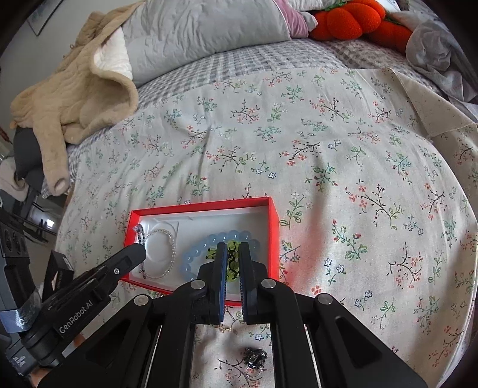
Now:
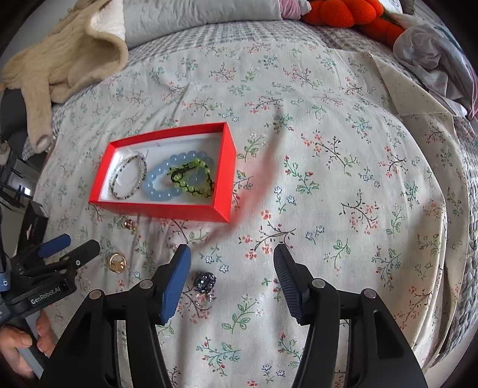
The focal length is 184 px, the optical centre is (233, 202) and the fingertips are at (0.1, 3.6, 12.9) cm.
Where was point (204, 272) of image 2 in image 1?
[254, 349]
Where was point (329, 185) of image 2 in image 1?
[377, 245]
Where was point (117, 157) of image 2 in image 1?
[143, 225]
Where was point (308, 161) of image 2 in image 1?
[355, 221]
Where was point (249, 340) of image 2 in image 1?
out of view
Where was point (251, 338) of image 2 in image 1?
out of view
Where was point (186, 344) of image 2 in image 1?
out of view
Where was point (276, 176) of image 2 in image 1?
[325, 246]
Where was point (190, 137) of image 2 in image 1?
[228, 212]
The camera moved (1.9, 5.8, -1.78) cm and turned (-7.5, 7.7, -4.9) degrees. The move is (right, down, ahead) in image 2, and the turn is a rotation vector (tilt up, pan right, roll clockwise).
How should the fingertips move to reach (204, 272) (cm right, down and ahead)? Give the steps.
Match in image 1: (254, 349)
Lens distortion: too large to triangulate
Depth by eye ≈ 18.5 cm
Right of the camera ≈ -3.1 cm
Down from the camera ≈ 7.6 cm
From the fingertips = (right, down, depth) − fingertips = (-3.1, 7.6, 18.5) − (0.1, 3.6, 12.9) = (-3.2, 4.0, 5.6) cm
Between the fingers? no
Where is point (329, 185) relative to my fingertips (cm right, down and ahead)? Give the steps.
Match in image 1: (377, 245)
Lens distortion: too large to triangulate
Depth by eye ≈ 19.6 cm
Right of the camera ≈ 11.3 cm
Down from the camera ≈ -1.9 cm
From the fingertips = (right, down, depth) − fingertips = (11.3, -1.9, 19.6) − (0.1, 3.6, 12.9) = (11.2, -5.5, 6.7) cm
Between the fingers? no
